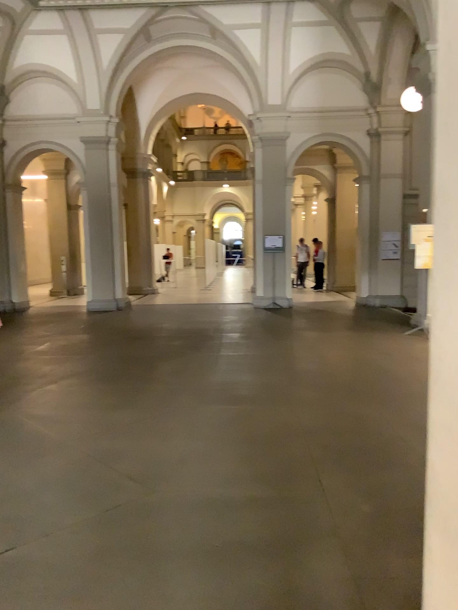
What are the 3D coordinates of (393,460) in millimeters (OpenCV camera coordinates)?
(1121, 1095, 3443)

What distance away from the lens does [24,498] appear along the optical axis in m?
2.98

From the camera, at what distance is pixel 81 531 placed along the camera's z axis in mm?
2607

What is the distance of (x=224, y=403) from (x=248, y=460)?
130 cm

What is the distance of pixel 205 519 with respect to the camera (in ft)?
8.87

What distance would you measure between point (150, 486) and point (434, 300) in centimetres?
253

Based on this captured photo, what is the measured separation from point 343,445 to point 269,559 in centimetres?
150

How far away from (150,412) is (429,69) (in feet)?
13.0

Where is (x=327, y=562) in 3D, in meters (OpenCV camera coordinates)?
(0.45, 1.21, 2.32)

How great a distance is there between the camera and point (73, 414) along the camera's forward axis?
14.6 feet

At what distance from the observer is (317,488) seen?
303cm

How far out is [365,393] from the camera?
4.94m

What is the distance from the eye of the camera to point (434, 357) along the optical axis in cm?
100

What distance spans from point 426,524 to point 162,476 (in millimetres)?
2431

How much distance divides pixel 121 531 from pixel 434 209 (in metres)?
2.32

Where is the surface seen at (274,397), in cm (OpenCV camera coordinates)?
(44, 95, 485)

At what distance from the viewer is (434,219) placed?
97 centimetres

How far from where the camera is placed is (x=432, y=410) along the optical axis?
40.1 inches
